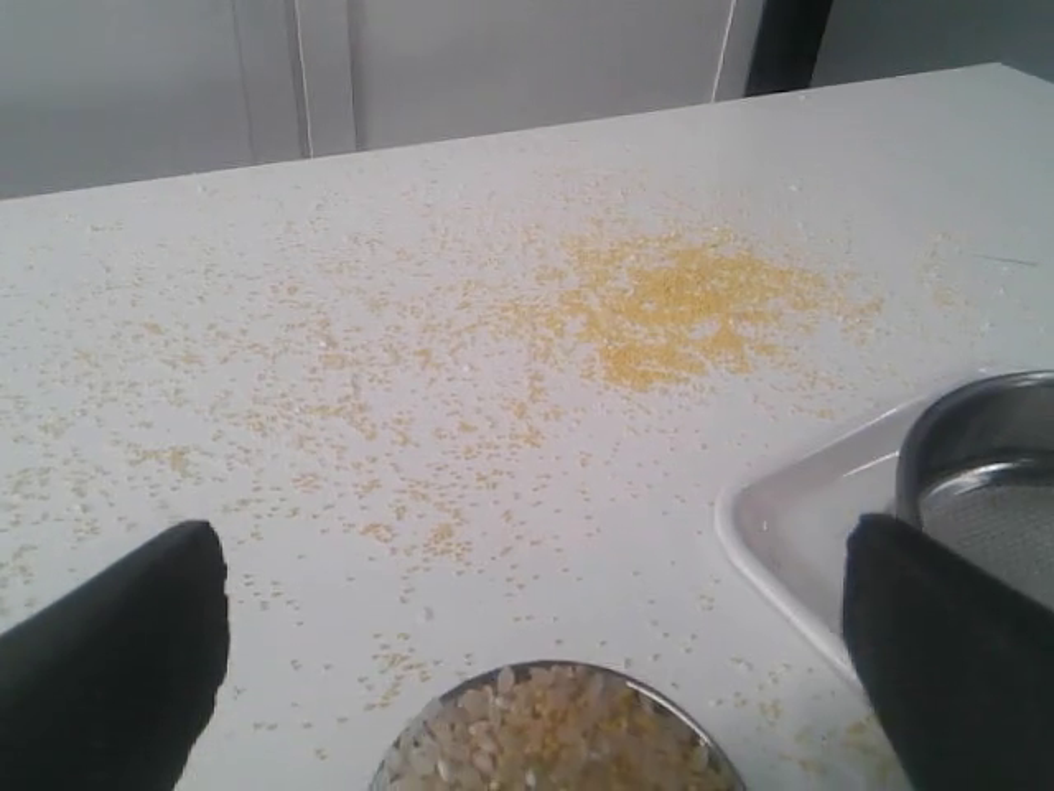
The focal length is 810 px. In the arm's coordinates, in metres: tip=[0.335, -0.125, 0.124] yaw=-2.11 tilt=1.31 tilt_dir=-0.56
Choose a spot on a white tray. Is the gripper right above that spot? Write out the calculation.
White tray: pixel (784, 526)
Where the gripper would land: (513, 735)
Offset right in the picture ≈ 0.100 m
Offset up in the picture ≈ 0.124 m
Picture right, in the arm's axes = (cos(yaw), sin(yaw)) = (cos(-2.11), sin(-2.11)) = (-0.513, -0.858)
Picture up, in the arm's axes = (-sin(yaw), cos(yaw)) = (0.858, -0.513)
Move = offset right * picture right + offset up * picture up = 0.100 * (-0.513, -0.858) + 0.124 * (0.858, -0.513) = (0.055, -0.149) m
Goal = tip + move = (0.335, -0.125) + (0.055, -0.149) = (0.390, -0.274) m
Distance to move = sqrt(0.055^2 + (-0.149)^2) = 0.159 m
Lined up (within 0.02 m)? 0.159 >= 0.02, so no
